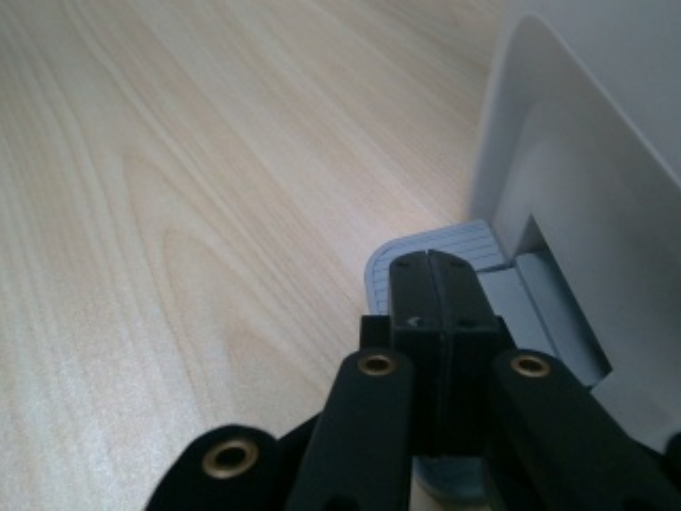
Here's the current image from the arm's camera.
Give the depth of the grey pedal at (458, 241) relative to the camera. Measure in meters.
0.12 meters from the camera.

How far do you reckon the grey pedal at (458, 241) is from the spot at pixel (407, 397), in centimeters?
My estimate is 7 centimeters.

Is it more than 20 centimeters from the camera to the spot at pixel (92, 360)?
no

